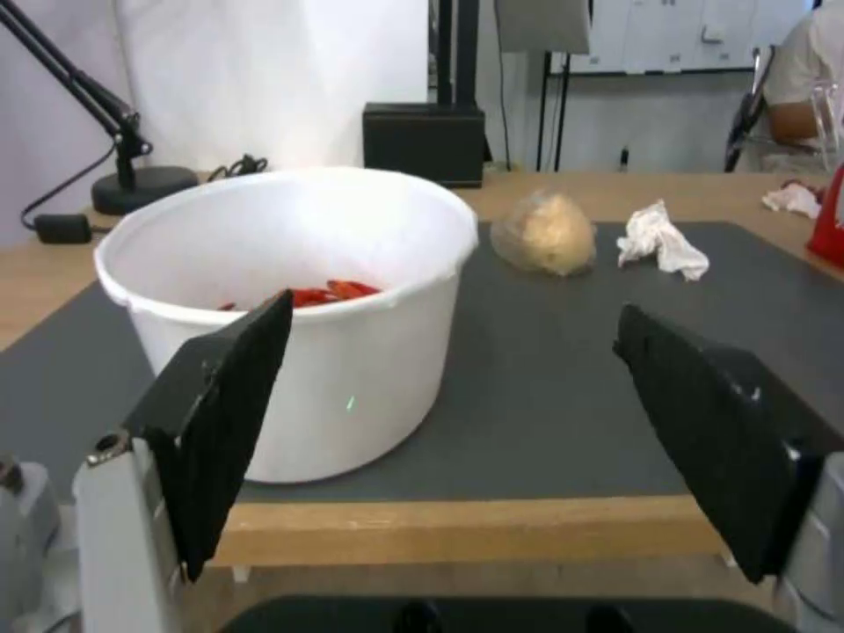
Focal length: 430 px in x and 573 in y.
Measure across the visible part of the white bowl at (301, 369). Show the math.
True span: about 21.7 cm
Edges: (276, 172), (316, 478)
Span in the image = sqrt((316 - 276)^2 + (478 - 172)^2) = 309 px
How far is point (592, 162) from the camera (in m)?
3.248
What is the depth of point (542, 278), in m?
0.451
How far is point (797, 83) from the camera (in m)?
1.737
